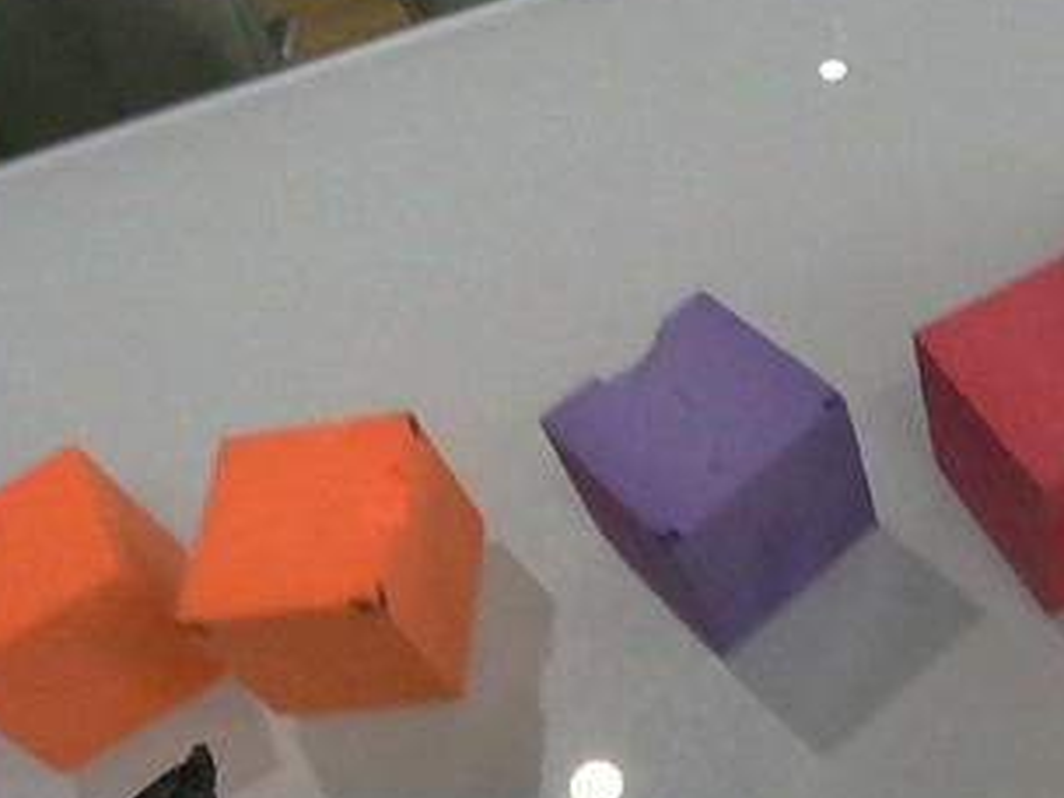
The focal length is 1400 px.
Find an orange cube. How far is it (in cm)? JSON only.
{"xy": [337, 547], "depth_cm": 37.0}
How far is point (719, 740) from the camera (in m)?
0.38
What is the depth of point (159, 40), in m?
0.73
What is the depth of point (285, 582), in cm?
36.7
